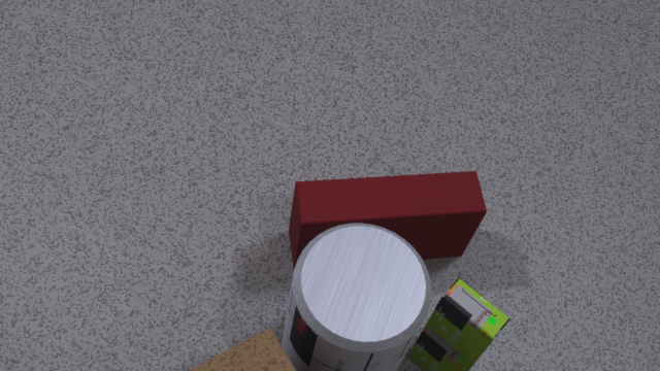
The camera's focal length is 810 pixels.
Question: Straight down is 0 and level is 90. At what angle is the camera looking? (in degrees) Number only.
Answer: 32

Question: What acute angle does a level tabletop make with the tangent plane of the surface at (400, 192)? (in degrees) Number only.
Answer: 0

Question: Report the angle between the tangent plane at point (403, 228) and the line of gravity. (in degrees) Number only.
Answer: 0

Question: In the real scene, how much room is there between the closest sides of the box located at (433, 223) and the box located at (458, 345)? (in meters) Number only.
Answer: 0.057

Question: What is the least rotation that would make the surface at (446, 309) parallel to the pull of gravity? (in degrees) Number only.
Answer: 0

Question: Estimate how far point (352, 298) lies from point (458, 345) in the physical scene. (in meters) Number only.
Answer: 0.082

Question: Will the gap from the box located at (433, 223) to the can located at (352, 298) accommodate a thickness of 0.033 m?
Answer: nope

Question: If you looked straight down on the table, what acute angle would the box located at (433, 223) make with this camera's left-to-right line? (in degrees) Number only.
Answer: 8

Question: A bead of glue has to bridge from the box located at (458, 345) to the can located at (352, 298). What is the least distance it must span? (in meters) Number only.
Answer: 0.007

